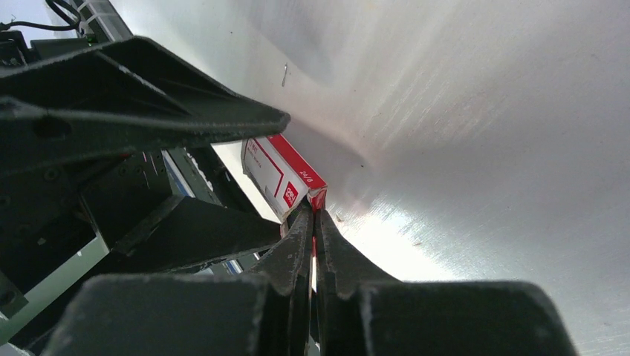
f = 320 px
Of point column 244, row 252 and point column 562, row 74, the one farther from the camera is point column 244, row 252.
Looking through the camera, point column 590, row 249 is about 9.1 centimetres away.
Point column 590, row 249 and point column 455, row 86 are 6.2 centimetres apart.
